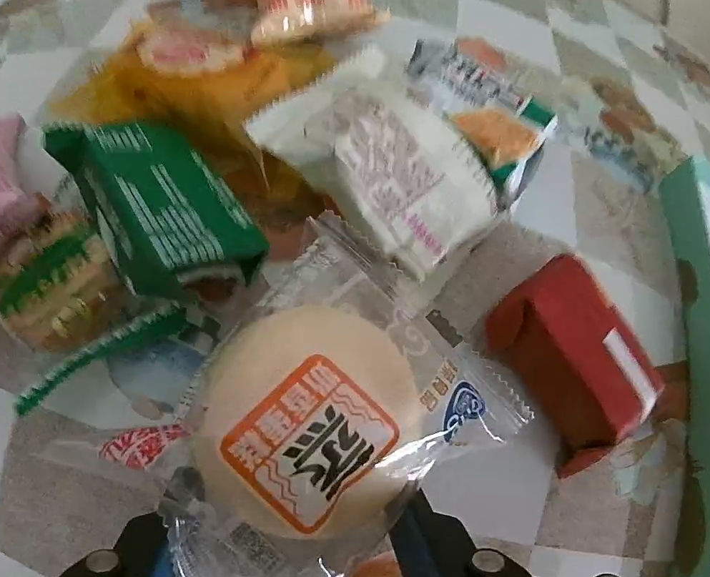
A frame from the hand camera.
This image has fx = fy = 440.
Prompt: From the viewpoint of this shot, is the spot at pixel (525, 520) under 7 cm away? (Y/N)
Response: N.

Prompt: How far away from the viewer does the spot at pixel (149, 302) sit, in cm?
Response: 13.2

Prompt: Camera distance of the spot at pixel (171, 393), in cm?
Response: 13.1

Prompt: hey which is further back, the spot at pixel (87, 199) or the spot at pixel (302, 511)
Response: spot at pixel (87, 199)

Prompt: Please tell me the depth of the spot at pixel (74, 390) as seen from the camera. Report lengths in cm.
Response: 12.5

